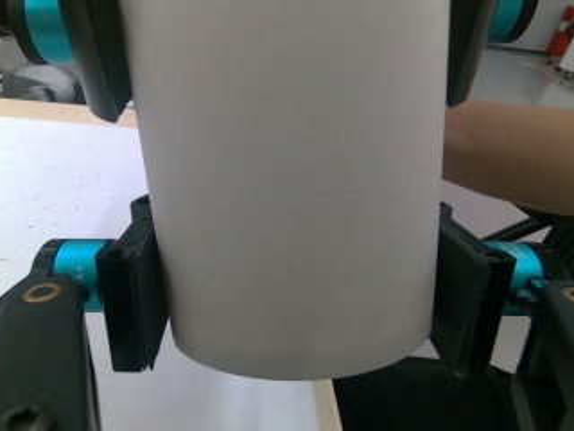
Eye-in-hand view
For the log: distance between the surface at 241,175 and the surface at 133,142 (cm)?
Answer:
45.6
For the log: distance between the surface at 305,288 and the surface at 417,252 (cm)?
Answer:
2.3
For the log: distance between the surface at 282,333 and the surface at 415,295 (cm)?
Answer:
2.7
